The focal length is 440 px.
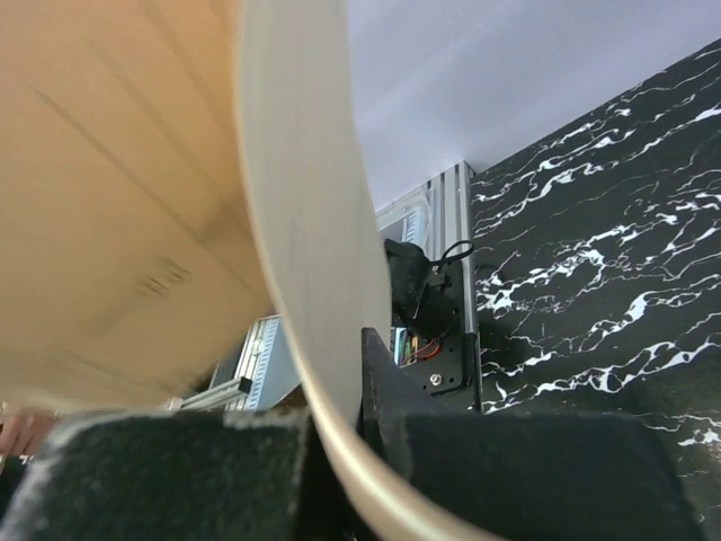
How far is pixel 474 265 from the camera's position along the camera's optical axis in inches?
23.99

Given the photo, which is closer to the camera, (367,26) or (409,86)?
(367,26)

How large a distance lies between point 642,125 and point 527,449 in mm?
622

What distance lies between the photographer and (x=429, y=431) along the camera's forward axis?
1.32 inches

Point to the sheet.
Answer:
[299, 225]

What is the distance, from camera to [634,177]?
49.9cm

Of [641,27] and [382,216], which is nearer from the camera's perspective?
[641,27]

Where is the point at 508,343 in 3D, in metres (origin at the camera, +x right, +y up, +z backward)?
(0.165, -0.078, -0.505)

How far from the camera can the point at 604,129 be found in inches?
22.40

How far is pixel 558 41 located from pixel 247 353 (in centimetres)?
79.9

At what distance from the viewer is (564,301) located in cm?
48.2

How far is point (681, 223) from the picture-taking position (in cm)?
43.4

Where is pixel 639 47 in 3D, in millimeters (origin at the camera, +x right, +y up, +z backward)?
(356, 295, -565)

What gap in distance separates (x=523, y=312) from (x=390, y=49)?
0.408 meters

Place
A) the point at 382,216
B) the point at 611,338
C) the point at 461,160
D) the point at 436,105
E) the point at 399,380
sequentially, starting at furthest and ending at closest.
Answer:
the point at 382,216, the point at 461,160, the point at 436,105, the point at 611,338, the point at 399,380

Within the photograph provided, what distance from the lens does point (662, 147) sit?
493mm

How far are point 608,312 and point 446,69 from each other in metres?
0.407

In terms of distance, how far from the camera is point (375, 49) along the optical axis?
624 mm
